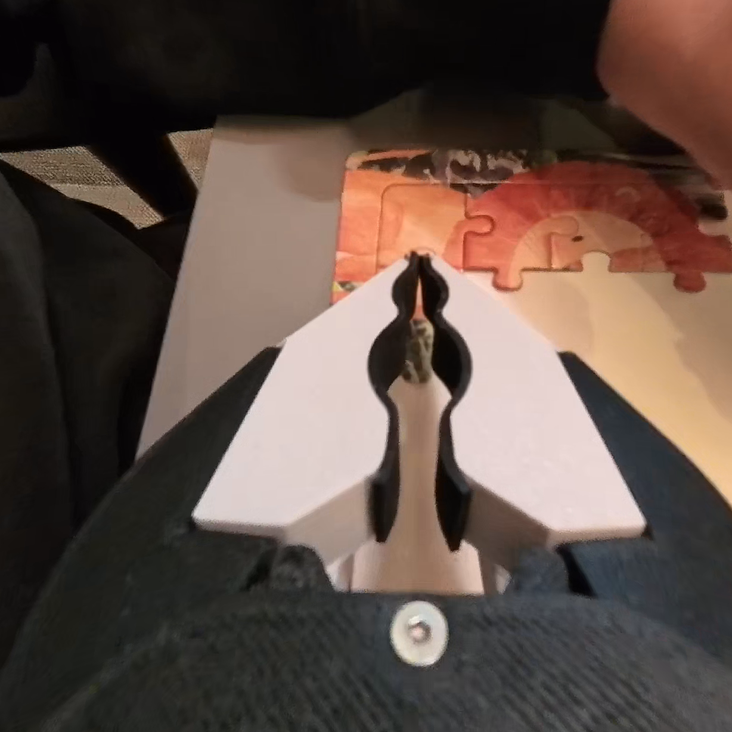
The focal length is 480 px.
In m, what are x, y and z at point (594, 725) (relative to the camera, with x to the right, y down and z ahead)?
(0.021, 0.032, 0.047)

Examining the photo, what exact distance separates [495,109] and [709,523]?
168 millimetres

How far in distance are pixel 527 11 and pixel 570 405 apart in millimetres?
111

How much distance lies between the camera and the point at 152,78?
19.7 cm

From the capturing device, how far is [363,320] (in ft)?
0.338

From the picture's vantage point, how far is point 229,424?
0.274ft

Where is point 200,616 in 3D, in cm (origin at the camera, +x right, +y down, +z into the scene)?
(-1.7, 2.6, 5.8)

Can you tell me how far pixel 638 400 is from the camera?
0.492 ft

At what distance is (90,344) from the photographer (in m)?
0.194

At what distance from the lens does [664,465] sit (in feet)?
0.229

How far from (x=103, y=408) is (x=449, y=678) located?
16.6 centimetres

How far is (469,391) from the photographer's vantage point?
0.279 feet

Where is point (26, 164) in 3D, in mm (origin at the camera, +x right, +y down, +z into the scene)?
(-748, -465, 1120)

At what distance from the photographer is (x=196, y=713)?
0.051 meters

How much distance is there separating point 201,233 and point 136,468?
0.135 meters

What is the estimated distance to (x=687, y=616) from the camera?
0.182 ft

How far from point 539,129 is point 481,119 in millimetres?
23
